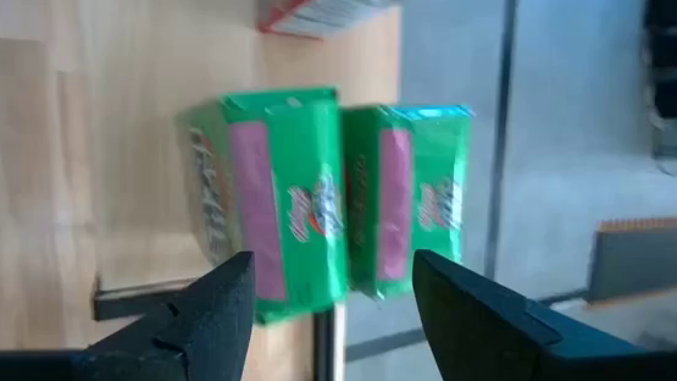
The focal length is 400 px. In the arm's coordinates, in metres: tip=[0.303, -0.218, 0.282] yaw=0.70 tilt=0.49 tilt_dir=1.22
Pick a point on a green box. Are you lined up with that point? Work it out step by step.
Green box: at (268, 210)
Spot straight below the gripper: (314, 252)
Offset right in the image ≈ -0.015 m
Offset up in the image ≈ 0.014 m
Image right, in the arm's axes = (cos(yaw), sin(yaw)) = (cos(0.70), sin(0.70)) = (0.765, 0.644)
Image up, in the arm's axes = (-sin(yaw), cos(yaw)) = (-0.644, 0.765)
Move = offset right × image right + offset up × image up = -0.015 × (0.765, 0.644) + 0.014 × (-0.644, 0.765) = (-0.020, 0.001) m
New position = tip + move = (0.303, -0.218) + (-0.020, 0.001) = (0.283, -0.217) m
Distance to move = √((-0.020)² + 0.001²) = 0.02002 m
Lined up (within 0.02 m)? 0.02002 ≥ 0.02, so no
